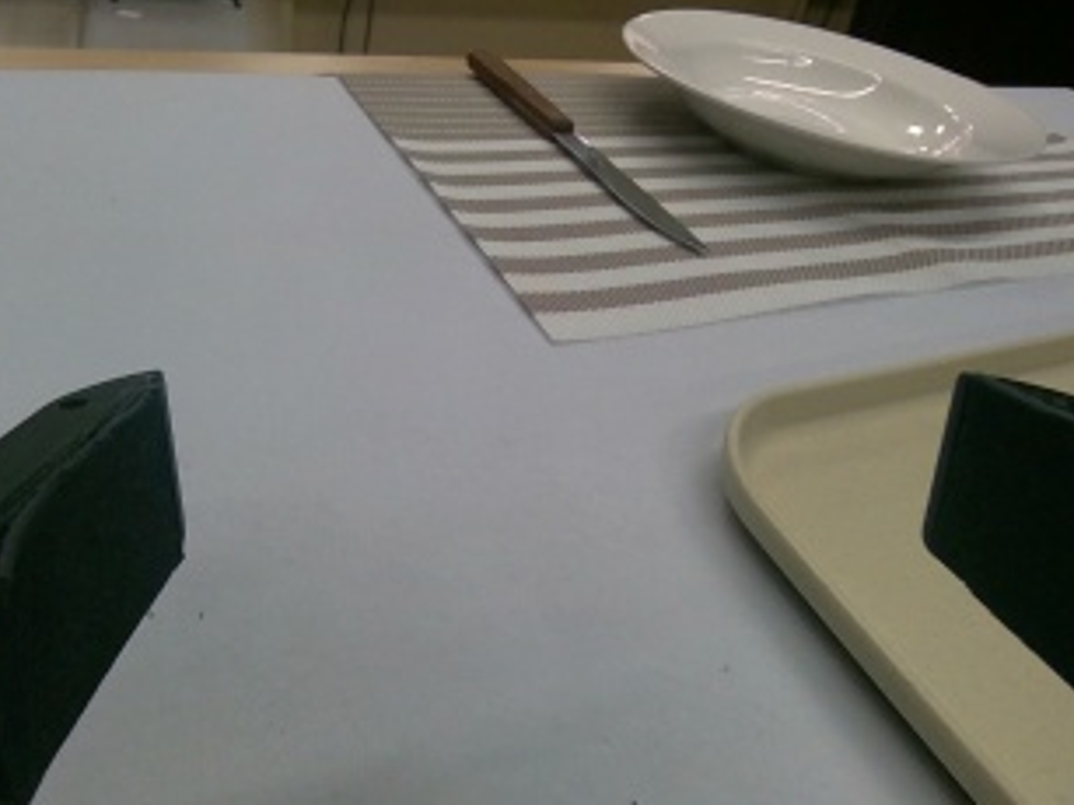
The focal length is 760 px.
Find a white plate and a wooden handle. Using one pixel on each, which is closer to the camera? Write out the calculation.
White plate: pixel (820, 99), depth ≈ 44.5 cm
Wooden handle: pixel (495, 75), depth ≈ 39.9 cm
Depths: 39.9 < 44.5
Closer: wooden handle
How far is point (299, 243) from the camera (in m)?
0.25
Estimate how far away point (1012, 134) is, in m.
0.37
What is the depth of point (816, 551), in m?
0.18
